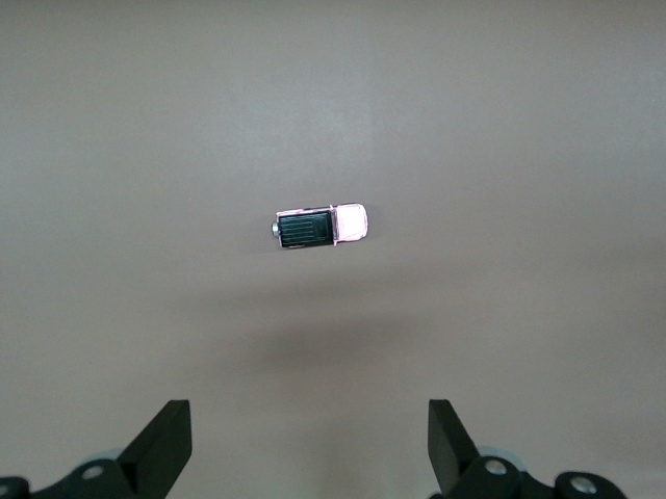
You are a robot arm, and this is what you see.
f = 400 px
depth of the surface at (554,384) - 25.3 inches
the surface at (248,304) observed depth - 23.7 inches
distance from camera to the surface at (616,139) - 23.2 inches
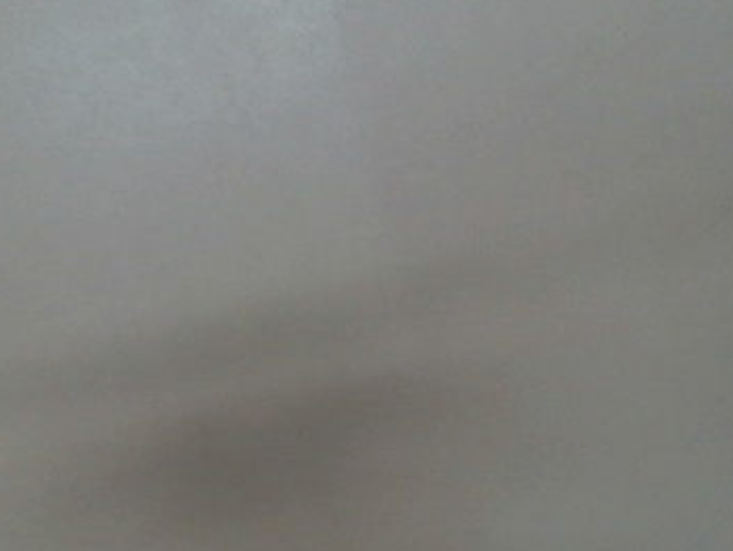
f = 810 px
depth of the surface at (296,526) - 23.9 inches
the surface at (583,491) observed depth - 25.2 inches
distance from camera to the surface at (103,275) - 21.9 inches
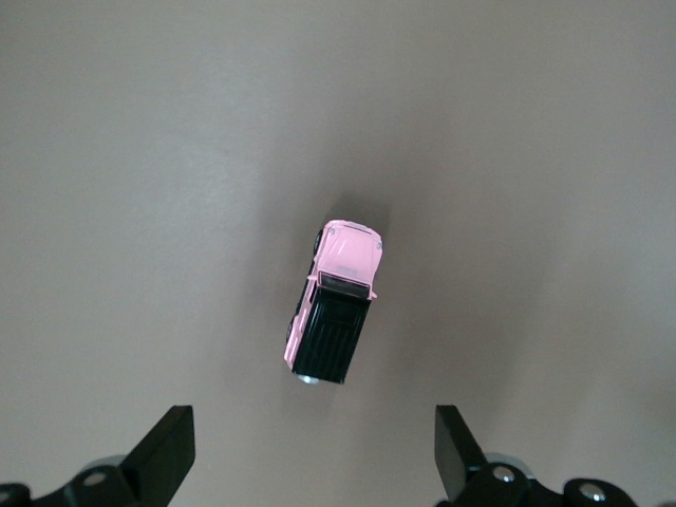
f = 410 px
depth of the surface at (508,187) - 14.4 inches
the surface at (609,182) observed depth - 15.0 inches
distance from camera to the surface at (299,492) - 15.1 inches
